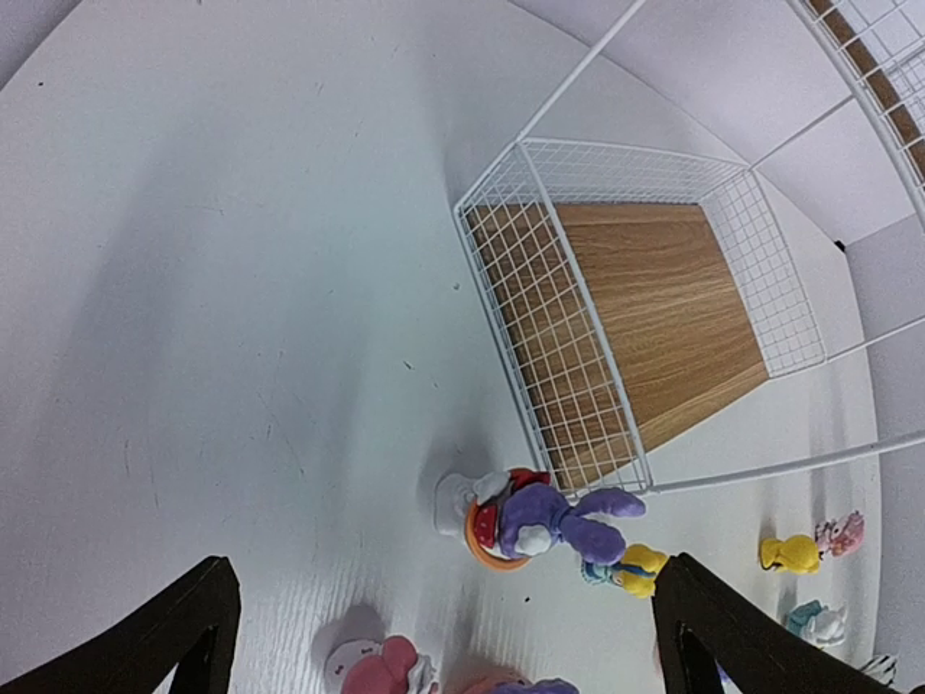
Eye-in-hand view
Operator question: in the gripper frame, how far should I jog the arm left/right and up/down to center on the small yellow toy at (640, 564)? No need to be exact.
Right: 11 cm, then down: 13 cm
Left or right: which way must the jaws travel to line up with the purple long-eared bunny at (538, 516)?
Right
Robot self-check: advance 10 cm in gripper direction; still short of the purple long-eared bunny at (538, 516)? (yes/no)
No
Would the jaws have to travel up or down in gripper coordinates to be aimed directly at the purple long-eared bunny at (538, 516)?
Down
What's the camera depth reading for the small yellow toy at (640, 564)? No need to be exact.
About 25 cm
